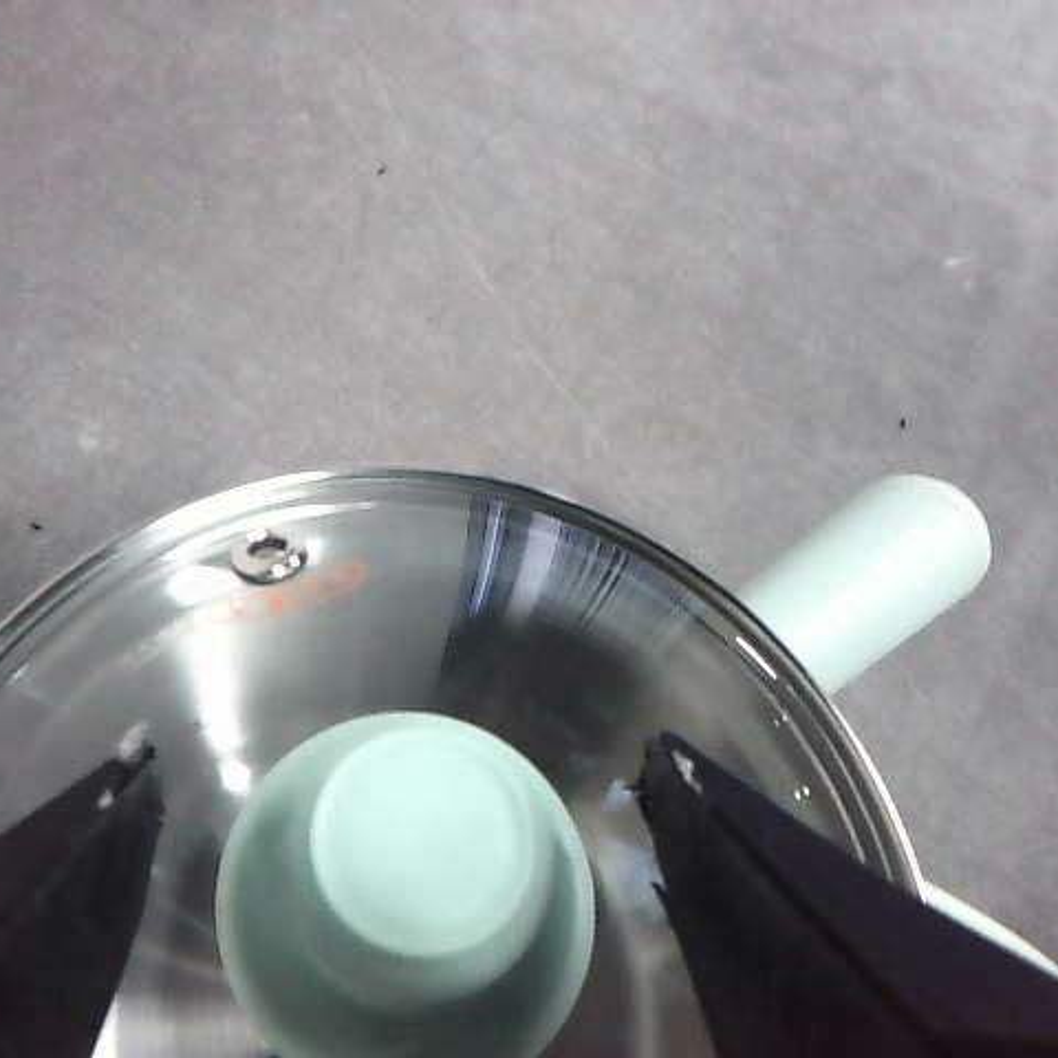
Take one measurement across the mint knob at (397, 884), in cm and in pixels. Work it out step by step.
Physical span ≈ 4.9 cm
Edges: (217, 884), (591, 884)
Apparent span = 591 - 217 = 374 px
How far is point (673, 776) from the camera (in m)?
0.11
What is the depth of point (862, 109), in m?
0.50
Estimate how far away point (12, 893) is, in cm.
8.7
